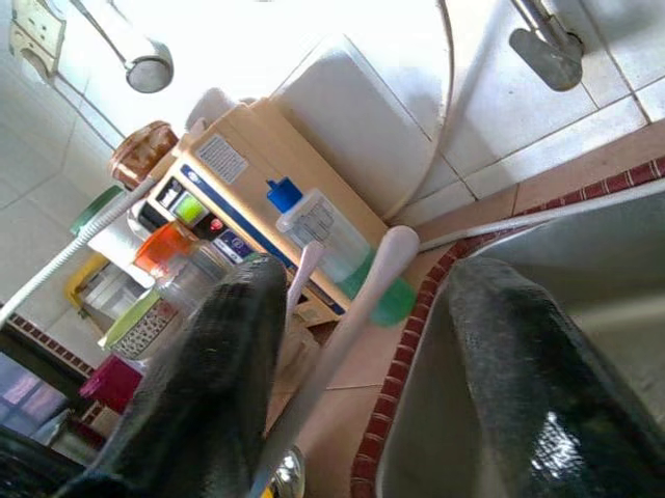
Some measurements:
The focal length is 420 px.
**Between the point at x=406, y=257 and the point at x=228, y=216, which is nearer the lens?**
The point at x=406, y=257 is nearer the lens.

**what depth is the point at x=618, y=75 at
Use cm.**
It's 36.7 centimeters away.

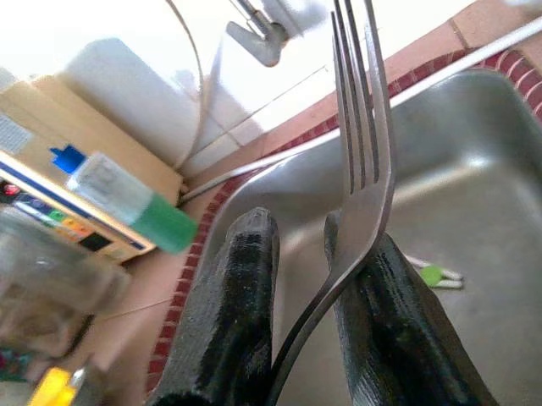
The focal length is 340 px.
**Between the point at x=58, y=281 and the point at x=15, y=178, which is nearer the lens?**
The point at x=15, y=178 is nearer the lens.

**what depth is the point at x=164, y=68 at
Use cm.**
It's 47.2 centimeters away.

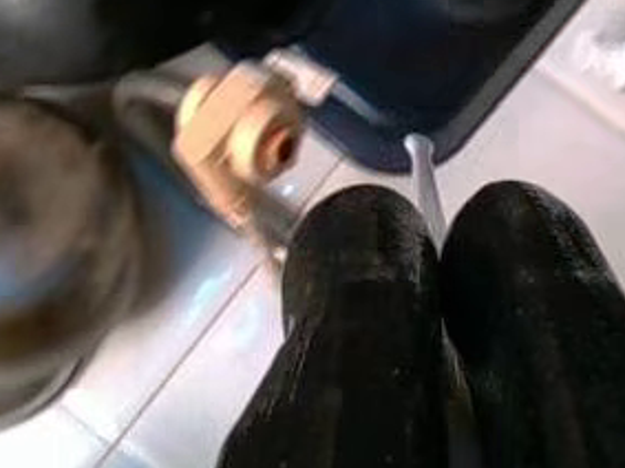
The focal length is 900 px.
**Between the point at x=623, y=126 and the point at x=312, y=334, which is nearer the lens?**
The point at x=312, y=334 is nearer the lens.

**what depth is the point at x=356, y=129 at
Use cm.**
It's 59.1 centimeters away.

